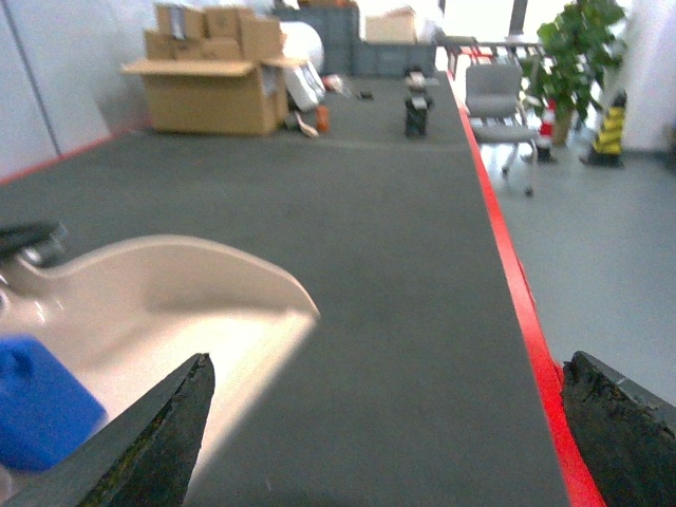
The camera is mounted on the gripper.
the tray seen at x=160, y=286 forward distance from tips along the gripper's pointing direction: 209 mm
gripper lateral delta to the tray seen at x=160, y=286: left 162 mm
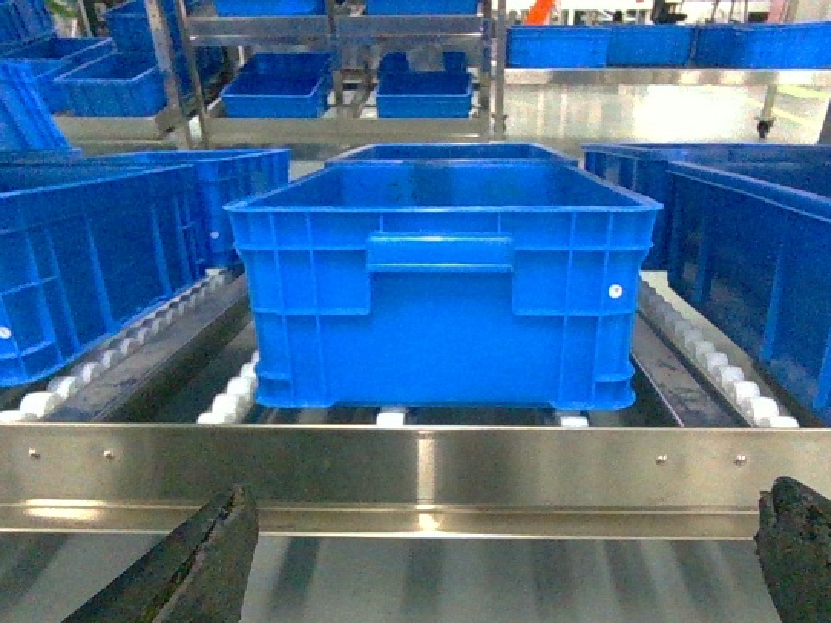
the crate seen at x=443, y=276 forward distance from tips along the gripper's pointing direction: 362 mm
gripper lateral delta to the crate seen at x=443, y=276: left 16 mm
